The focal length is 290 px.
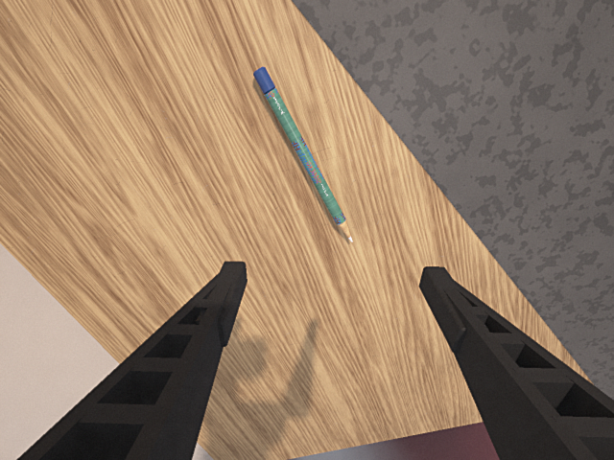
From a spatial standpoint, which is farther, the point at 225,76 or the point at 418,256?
the point at 418,256

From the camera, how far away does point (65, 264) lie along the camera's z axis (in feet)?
0.88

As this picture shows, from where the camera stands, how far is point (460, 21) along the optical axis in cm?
18.3

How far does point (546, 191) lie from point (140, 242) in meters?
0.34

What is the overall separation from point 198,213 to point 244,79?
11.1 cm

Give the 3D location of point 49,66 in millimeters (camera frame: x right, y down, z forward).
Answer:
(-172, -109, 195)

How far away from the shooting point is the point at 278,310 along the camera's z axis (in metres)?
0.29

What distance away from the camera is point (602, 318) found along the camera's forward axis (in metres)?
0.30

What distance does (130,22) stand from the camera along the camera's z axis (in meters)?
0.18

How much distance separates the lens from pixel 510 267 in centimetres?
27.0

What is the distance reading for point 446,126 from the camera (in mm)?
212

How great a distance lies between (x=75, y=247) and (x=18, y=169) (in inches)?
2.90

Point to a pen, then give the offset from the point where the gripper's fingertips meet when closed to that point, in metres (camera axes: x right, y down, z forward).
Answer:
(300, 147), offset (-0.014, -0.076, 0.103)

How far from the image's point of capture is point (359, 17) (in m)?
0.18

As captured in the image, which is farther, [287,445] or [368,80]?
[287,445]

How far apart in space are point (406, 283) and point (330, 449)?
0.30 m

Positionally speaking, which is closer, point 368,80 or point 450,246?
point 368,80

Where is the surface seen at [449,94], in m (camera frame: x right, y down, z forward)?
(0.099, -0.094, 0.203)
